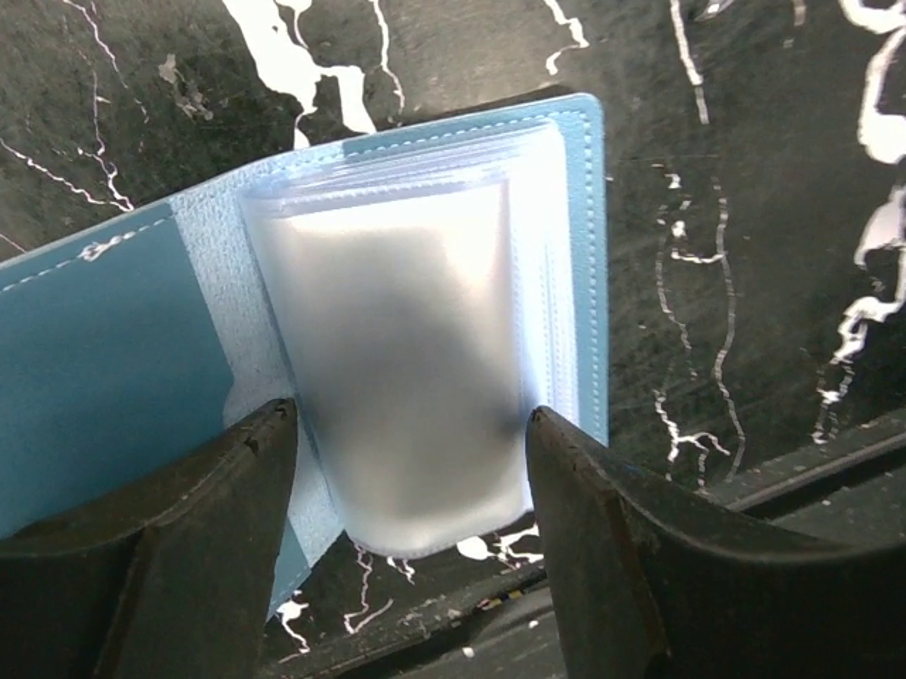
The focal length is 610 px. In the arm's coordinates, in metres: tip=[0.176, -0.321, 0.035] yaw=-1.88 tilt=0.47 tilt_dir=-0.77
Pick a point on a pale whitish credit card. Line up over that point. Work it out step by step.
Pale whitish credit card: at (395, 354)
Going straight down, the gripper lands at: (408, 418)
Error right in the picture ≈ -0.004 m
Error up in the picture ≈ 0.023 m
Picture right, in the arm's axes = (cos(yaw), sin(yaw)) = (cos(-1.88), sin(-1.88)) = (-0.304, -0.953)
Picture up, in the arm's axes = (-sin(yaw), cos(yaw)) = (0.953, -0.304)
Move = error right × picture right + error up × picture up = -0.004 × (-0.304, -0.953) + 0.023 × (0.953, -0.304) = (0.023, -0.003) m
New position = tip + move = (0.176, -0.321) + (0.023, -0.003) = (0.199, -0.324) m
Length of the move = √(0.023² + (-0.003)²) = 0.023 m
Lined up before moving (within 0.02 m)? 0.023 ≥ 0.02, so no
